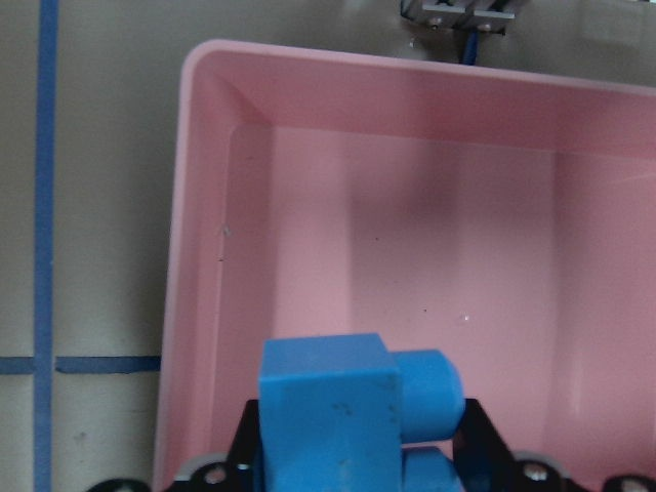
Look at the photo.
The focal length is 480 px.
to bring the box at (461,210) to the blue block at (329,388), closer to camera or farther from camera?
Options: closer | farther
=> closer
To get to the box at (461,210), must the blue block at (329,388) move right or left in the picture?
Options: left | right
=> right
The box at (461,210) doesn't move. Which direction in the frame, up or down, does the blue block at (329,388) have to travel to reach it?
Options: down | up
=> up
